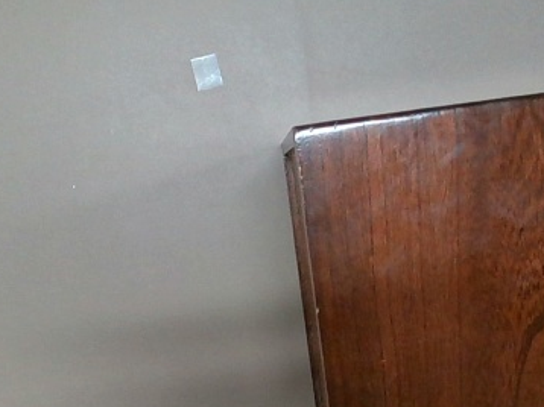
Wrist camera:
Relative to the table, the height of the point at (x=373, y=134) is 21 centimetres.
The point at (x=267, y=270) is 0 centimetres above the table.
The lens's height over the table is 56 centimetres.
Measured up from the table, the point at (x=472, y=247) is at 21 centimetres.
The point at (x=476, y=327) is 21 centimetres above the table.
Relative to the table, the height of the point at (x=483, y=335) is 21 centimetres.
